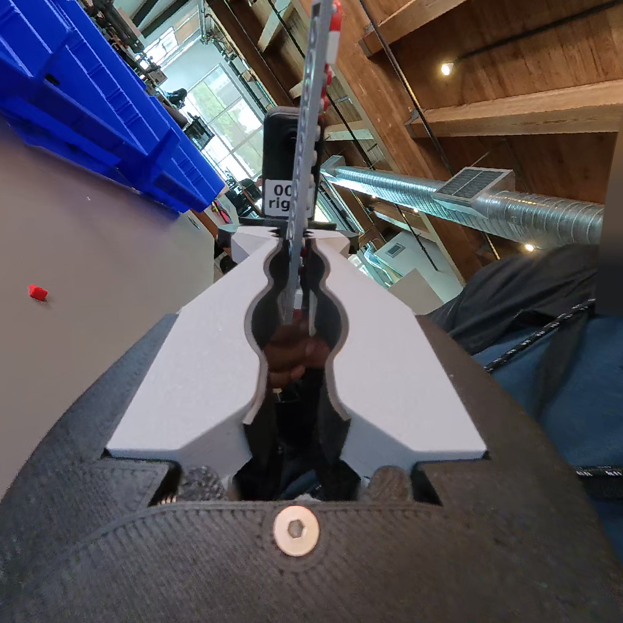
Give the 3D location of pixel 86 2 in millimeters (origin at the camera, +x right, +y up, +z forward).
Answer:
(-2252, 3109, 3368)

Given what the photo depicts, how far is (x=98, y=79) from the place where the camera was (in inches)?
19.76

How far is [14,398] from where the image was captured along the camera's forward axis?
163 millimetres

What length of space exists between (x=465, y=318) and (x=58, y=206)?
0.398 meters

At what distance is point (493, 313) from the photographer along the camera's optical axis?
0.363m

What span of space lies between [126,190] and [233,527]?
55.3 cm

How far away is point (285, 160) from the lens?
0.274 meters

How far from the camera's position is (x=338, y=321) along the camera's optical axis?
0.095m

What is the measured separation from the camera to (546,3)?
260.4 cm

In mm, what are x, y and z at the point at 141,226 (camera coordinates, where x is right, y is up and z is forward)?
(-217, 110, 457)

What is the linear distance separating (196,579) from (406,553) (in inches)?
1.05

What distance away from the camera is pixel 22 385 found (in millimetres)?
172

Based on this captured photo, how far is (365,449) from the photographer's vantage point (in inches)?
2.81

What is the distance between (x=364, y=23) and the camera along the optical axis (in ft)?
13.983

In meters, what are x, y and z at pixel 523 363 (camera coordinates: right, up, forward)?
(0.159, -0.037, 0.295)

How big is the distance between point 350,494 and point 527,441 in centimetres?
24.5

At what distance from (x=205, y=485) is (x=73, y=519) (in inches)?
0.76
